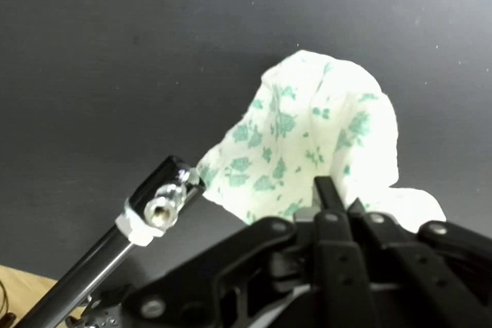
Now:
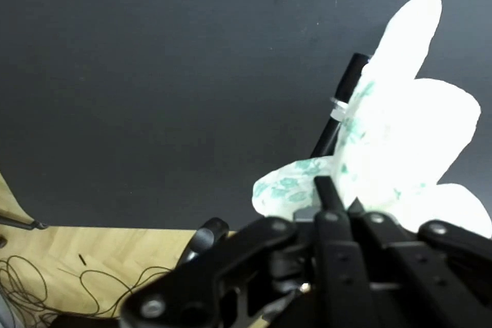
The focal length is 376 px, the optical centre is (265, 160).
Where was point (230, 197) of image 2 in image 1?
[26, 233]
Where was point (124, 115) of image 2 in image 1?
out of view
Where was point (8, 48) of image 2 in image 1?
out of view
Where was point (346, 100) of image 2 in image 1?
[137, 212]
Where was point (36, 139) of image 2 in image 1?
out of view
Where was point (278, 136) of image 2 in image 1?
[102, 184]
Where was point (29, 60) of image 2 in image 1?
out of view
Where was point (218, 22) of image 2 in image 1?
[60, 32]
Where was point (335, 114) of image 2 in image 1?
[121, 222]
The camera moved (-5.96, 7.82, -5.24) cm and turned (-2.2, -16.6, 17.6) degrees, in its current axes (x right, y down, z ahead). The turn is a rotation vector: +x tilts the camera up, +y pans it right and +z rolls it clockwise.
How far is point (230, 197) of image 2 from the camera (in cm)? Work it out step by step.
Same point in image 1: (26, 233)
Lens distortion: small
Without the rotation = (26, 233) rotated by (2.2, 16.6, -17.6) degrees = (184, 256)
Parallax in y = 256 - 197 = 59 px
Pixels from centre = 256 - 160 = 96 px
Depth = (focal length * move down - pixels from centre * move ahead) / parallax = (376 * 7.82 - 96 * (-5.24)) / 59 = (2940.32 - (-503.04)) / 59 = 3443.36 / 59 = 58.4 cm
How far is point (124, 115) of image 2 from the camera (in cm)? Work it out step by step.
Same point in image 1: out of view, so can't triangulate
Depth by eye: about 55.1 cm
